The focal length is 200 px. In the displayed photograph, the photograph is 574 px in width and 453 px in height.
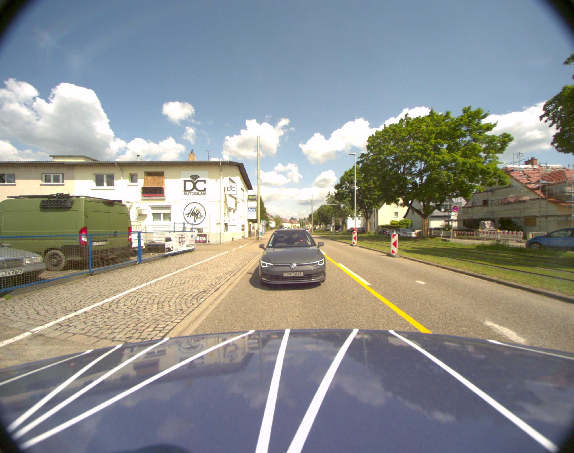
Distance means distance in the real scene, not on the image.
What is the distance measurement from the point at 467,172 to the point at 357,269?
18.9 meters

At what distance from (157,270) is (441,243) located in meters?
21.5

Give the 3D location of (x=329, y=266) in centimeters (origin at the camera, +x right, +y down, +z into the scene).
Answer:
(171, 155, 834)

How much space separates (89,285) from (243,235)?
19.5 meters

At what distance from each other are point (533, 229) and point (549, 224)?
1633 millimetres

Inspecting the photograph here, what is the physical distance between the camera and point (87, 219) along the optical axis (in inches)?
270

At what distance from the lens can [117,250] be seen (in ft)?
26.2

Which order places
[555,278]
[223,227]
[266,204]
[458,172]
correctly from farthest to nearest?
1. [266,204]
2. [458,172]
3. [223,227]
4. [555,278]

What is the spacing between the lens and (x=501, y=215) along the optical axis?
2767 cm

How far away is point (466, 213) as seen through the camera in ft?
109

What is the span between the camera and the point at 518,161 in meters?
25.3

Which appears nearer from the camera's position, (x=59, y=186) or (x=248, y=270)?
(x=248, y=270)

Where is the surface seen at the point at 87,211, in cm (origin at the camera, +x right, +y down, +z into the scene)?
(-686, -58, 687)

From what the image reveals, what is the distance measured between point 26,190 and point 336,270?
2761cm

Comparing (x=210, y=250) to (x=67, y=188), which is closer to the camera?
(x=210, y=250)

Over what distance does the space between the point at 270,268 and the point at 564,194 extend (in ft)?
111

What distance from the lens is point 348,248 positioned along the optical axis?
16.3 metres

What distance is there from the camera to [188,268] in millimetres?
7965

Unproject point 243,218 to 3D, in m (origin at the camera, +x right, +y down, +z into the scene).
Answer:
(-5.67, -1.29, 25.77)

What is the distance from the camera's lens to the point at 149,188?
17.6 m

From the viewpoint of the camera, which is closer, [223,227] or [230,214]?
[223,227]

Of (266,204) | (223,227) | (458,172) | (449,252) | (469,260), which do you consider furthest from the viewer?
(266,204)

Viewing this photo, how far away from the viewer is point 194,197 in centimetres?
1782
